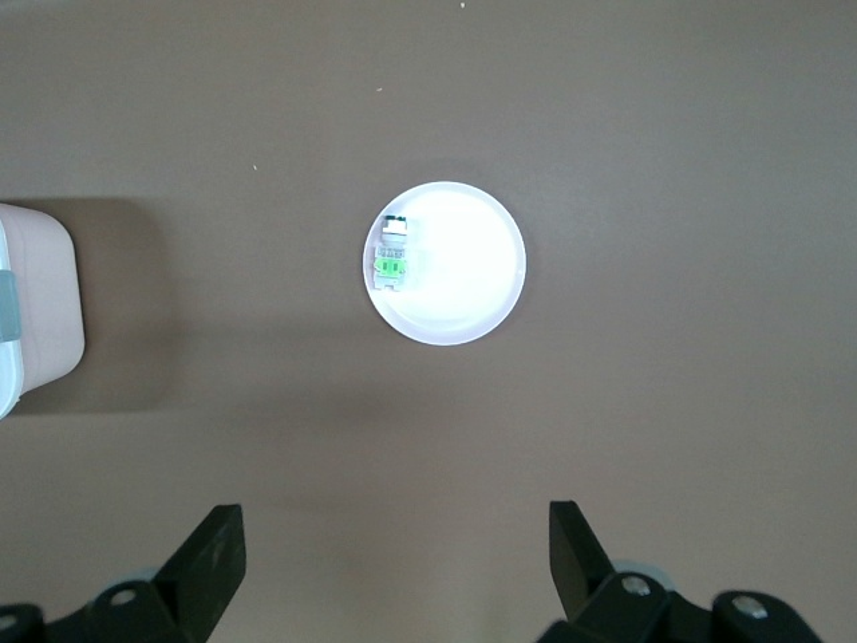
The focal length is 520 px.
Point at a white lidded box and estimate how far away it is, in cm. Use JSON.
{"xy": [39, 302], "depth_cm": 52.1}
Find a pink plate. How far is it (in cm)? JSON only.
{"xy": [469, 287], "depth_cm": 60.1}
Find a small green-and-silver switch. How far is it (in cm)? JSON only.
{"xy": [391, 256], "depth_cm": 57.5}
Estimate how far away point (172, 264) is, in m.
0.607
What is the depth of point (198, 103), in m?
0.583
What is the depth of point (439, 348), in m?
0.616
